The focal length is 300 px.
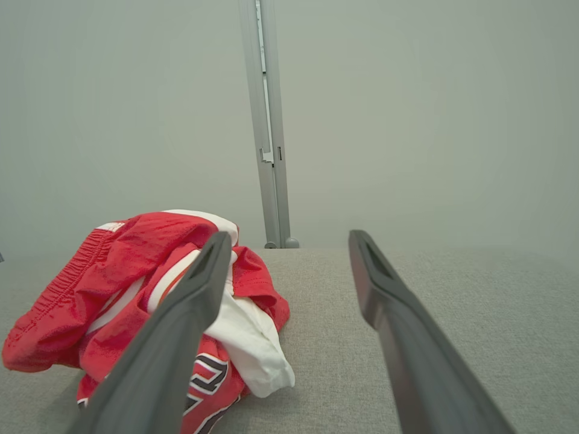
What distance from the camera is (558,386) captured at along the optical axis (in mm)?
249

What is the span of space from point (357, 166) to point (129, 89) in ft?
2.025

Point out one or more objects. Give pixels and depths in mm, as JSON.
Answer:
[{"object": "garment", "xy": [128, 259], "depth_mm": 245}]

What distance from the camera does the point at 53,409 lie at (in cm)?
25.1

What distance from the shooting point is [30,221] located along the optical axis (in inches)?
36.13

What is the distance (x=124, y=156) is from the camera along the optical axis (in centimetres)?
80.9

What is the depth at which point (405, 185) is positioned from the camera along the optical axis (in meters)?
0.769

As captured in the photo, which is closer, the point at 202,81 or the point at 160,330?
the point at 160,330

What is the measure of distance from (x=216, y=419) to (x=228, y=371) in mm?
43

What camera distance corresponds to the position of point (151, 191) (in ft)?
2.747

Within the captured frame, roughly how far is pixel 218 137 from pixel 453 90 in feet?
1.871

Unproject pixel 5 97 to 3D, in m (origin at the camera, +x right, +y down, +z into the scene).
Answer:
(-0.803, -0.337, 0.783)

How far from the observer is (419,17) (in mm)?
638

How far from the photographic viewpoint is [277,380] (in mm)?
231

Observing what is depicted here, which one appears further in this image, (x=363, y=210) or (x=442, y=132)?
(x=363, y=210)

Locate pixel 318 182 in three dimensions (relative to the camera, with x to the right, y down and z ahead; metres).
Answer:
(0.076, -0.091, 0.792)

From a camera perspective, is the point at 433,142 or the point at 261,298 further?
the point at 433,142

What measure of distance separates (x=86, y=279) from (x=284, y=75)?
25.00 inches
